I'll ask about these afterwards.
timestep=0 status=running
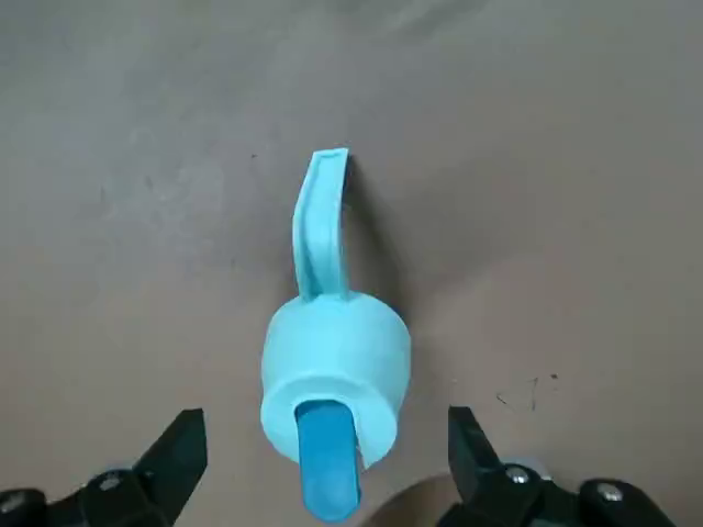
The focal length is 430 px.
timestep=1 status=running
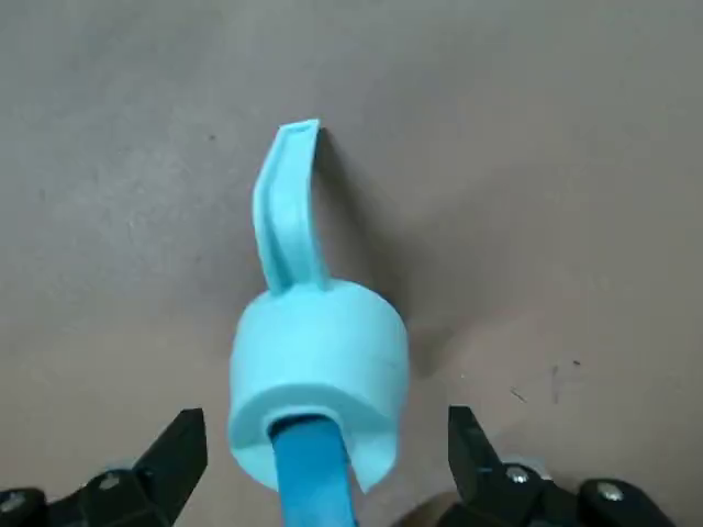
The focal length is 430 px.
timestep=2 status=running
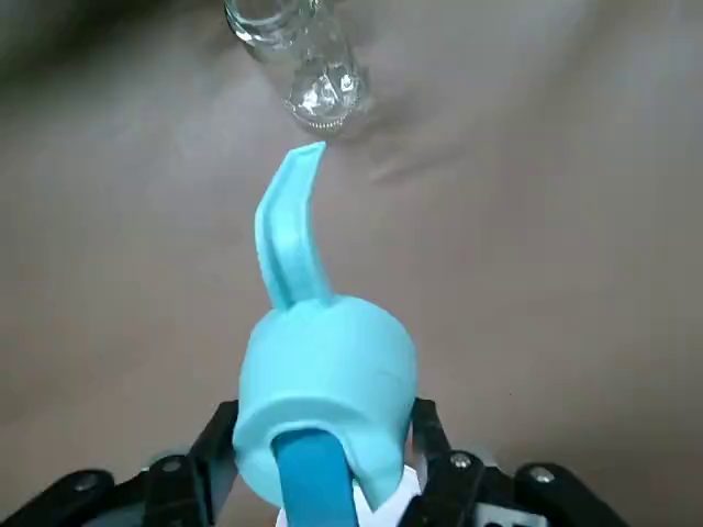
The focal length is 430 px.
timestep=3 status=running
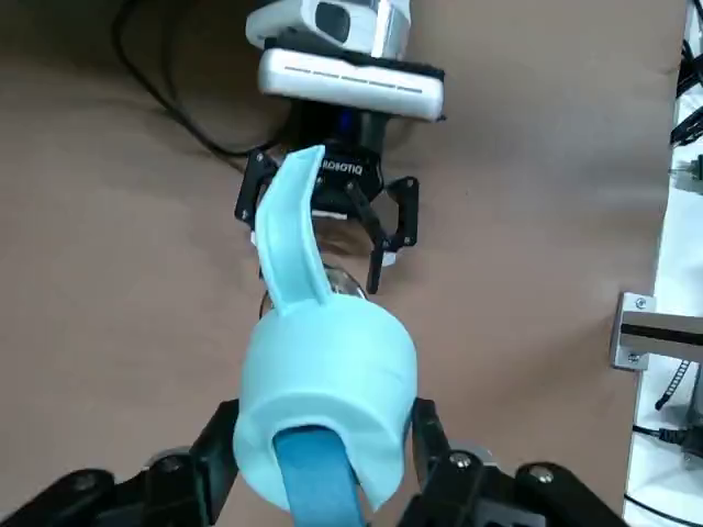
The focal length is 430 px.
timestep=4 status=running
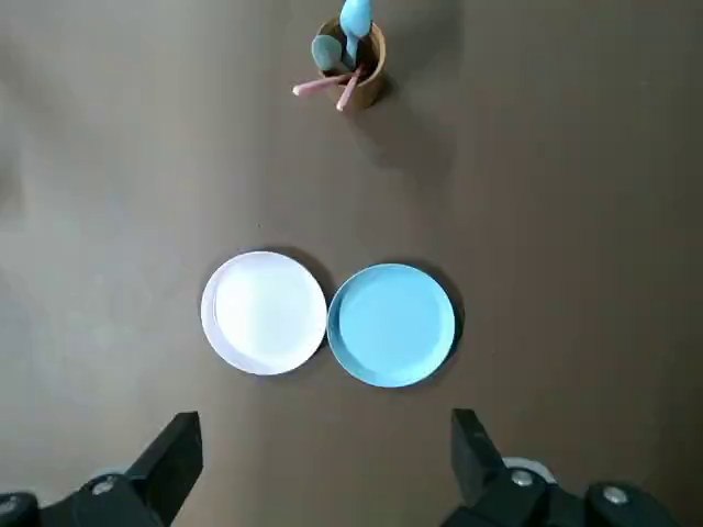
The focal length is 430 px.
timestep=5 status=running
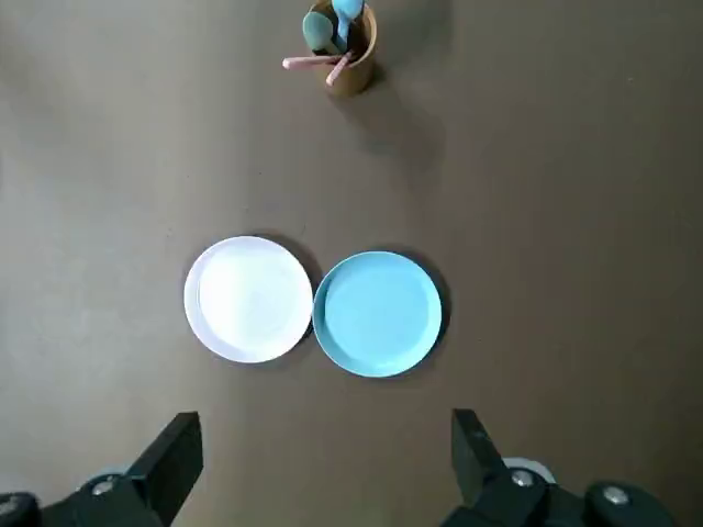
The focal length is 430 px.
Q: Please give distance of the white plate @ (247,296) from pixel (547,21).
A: About 55.8 centimeters.
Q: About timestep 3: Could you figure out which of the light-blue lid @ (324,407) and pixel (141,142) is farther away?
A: Pixel (141,142) is further away.
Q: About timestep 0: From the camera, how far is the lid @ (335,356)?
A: The lid @ (335,356) sits about 15.7 centimeters away.
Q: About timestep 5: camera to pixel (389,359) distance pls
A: 62.7 centimeters or so.
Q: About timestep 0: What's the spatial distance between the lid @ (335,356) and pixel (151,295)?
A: I get 13.4 centimeters.
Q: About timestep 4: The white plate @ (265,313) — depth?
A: It's roughly 62.9 centimeters from the lens.
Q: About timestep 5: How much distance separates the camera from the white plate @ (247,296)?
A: 61.7 centimeters.
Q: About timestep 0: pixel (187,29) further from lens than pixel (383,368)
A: Yes
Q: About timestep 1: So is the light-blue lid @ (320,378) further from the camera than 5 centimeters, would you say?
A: Yes
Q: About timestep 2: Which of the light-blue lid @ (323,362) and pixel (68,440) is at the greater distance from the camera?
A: Looks like pixel (68,440).
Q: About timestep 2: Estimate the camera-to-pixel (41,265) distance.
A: 47.4 centimeters, roughly.
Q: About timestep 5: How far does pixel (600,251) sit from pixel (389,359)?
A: About 34.0 centimeters, straight-line.
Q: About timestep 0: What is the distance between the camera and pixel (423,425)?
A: Maybe 21.2 centimeters.
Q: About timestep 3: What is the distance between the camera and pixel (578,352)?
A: Maybe 44.6 centimeters.
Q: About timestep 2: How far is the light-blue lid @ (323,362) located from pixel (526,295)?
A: It comes to 31.0 centimeters.
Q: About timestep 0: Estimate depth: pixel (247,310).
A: Somewhere near 23.0 centimeters.
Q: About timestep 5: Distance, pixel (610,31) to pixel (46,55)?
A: roughly 76.6 centimeters
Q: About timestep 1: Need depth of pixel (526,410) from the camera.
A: Pixel (526,410) sits about 17.9 centimeters away.
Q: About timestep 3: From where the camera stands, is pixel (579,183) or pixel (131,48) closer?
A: Pixel (131,48), by the look of it.
